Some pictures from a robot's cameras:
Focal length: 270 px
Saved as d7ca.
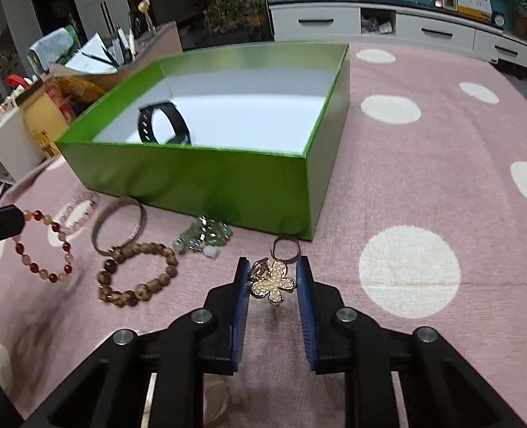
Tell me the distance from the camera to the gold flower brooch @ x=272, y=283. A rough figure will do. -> From the lens, the gold flower brooch @ x=272, y=283 is about 12 cm away.
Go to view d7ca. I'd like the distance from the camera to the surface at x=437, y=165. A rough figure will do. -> The camera is separated from the surface at x=437, y=165 by 20 cm.
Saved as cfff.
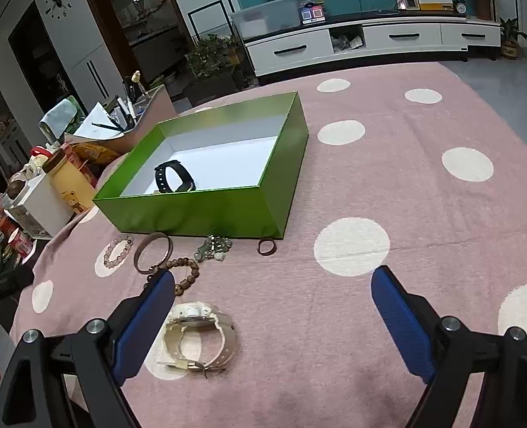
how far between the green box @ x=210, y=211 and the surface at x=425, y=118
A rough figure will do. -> The surface at x=425, y=118 lies at a distance from the green box @ x=210, y=211 of about 34 cm.
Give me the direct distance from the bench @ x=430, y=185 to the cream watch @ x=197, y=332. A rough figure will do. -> Measured in 3D, the distance from the bench @ x=430, y=185 to the cream watch @ x=197, y=332 is 29 cm.
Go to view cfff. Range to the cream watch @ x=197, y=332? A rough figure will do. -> The distance between the lens and the cream watch @ x=197, y=332 is 23 cm.
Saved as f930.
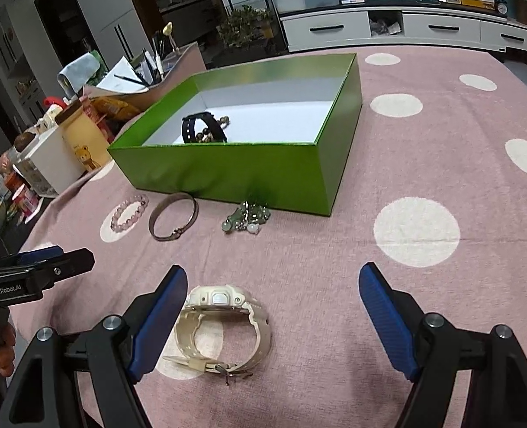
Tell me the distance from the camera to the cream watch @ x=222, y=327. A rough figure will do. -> From where the picture was taken, the cream watch @ x=222, y=327 is about 18 cm away.
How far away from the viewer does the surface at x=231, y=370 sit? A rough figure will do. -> Relative to the camera, the surface at x=231, y=370 sits at a depth of 14 cm.
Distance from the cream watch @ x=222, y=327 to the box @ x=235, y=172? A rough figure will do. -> The cream watch @ x=222, y=327 lies at a distance from the box @ x=235, y=172 of about 13 cm.
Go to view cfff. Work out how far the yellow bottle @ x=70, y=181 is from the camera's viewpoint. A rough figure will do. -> As far as I can tell, the yellow bottle @ x=70, y=181 is 44 cm from the camera.
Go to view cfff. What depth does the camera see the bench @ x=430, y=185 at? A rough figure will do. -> The bench @ x=430, y=185 sits 25 cm from the camera.
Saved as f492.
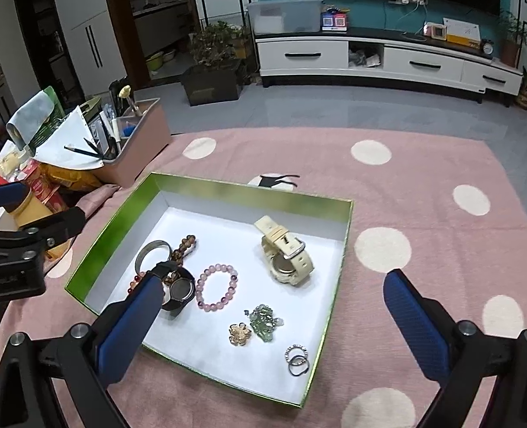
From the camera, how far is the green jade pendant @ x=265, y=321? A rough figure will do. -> Along the camera's viewing axis, the green jade pendant @ x=265, y=321 is 26 cm out.
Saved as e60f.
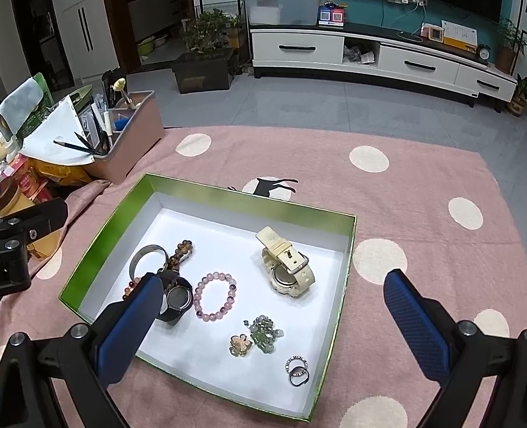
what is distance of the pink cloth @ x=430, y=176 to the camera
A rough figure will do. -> In camera coordinates, the pink cloth @ x=430, y=176 has a depth of 40 cm.
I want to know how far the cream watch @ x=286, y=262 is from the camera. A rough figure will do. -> The cream watch @ x=286, y=262 is at a depth of 26 cm.
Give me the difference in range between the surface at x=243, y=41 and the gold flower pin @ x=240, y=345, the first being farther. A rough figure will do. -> Taking the gold flower pin @ x=240, y=345 as the reference, the surface at x=243, y=41 is farther away by 137 cm.
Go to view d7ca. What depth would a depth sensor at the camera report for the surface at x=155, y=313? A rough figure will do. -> Measured from the camera, the surface at x=155, y=313 is 16 cm away.
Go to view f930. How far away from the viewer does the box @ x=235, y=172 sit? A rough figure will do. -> The z-distance from the camera to the box @ x=235, y=172 is 22 cm.
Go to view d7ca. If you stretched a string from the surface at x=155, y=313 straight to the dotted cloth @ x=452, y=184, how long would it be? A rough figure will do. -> Straight-line distance, the surface at x=155, y=313 to the dotted cloth @ x=452, y=184: 25 cm.
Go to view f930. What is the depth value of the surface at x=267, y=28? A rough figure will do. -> The image puts the surface at x=267, y=28 at a depth of 162 cm.
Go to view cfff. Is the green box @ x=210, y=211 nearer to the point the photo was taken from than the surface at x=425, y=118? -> Yep.
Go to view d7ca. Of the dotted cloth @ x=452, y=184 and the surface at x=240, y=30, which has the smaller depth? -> When the dotted cloth @ x=452, y=184 and the surface at x=240, y=30 are compared by distance to the camera, the closer is the dotted cloth @ x=452, y=184.
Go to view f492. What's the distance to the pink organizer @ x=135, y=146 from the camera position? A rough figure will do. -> In camera coordinates, the pink organizer @ x=135, y=146 has a depth of 45 cm.
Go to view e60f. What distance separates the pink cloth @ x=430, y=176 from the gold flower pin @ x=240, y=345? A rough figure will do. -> A straight line from the pink cloth @ x=430, y=176 to the gold flower pin @ x=240, y=345 would be 40 cm long.
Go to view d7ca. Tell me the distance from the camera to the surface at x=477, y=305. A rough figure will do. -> From where the picture was taken, the surface at x=477, y=305 is about 12 cm away.
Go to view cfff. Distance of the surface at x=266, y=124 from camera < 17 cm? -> Nope.
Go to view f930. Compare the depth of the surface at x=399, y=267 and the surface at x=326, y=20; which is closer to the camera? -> The surface at x=399, y=267 and the surface at x=326, y=20 differ in depth, and the closer of them is the surface at x=399, y=267.
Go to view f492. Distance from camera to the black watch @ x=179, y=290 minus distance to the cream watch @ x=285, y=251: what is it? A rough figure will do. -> How much farther the black watch @ x=179, y=290 is than the cream watch @ x=285, y=251 from the camera: 4 cm.
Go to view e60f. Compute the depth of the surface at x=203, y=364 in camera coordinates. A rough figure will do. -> Along the camera's viewing axis, the surface at x=203, y=364 is 25 cm out.
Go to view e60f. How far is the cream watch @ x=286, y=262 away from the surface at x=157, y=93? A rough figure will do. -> The direct distance between the cream watch @ x=286, y=262 and the surface at x=157, y=93 works out to 190 cm.
